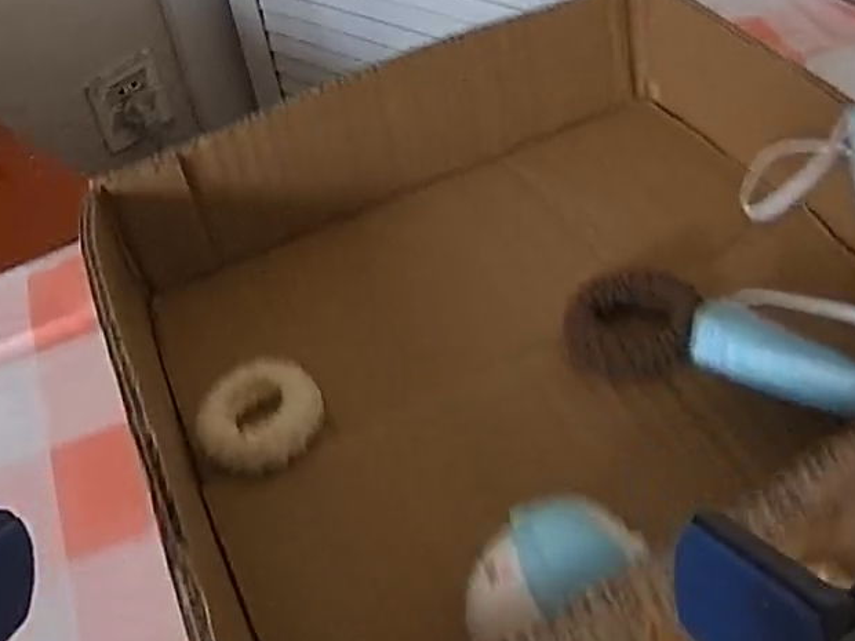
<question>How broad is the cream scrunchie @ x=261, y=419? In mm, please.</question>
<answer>44 mm.</answer>
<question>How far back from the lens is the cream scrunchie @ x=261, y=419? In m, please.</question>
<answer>0.348 m.</answer>
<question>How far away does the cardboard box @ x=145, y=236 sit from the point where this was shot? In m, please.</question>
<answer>0.401 m.</answer>
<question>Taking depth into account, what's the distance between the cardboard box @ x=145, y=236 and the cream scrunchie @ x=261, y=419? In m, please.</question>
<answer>0.098 m.</answer>
